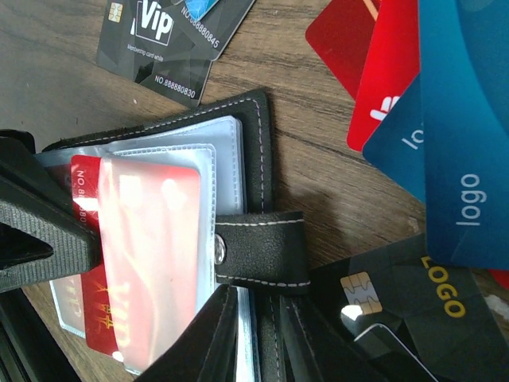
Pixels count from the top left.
Prompt: If the two objects switched spots, which would shift right in the camera's view, the red VIP credit card located at x=149, y=200 or the blue card located at x=394, y=150?
Response: the red VIP credit card

Prompt: Interpolating halfway from the blue card located at x=394, y=150 toward the red VIP credit card located at x=149, y=200, is the new point to the left or right of where you started?
Response: left

